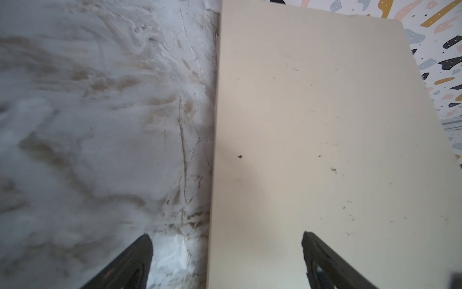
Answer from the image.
If the gripper moves 19 centimetres in the direction it points, is it still short of the folder at (312, 125), or not? True or false? false
What move in the plane at right angles to the fingers makes the tool tip face the folder at (312, 125) head-on? Round it. Reply in plain English. To center the folder at (312, 125) on the tool axis, the gripper moves 9 centimetres to the right and 4 centimetres up.
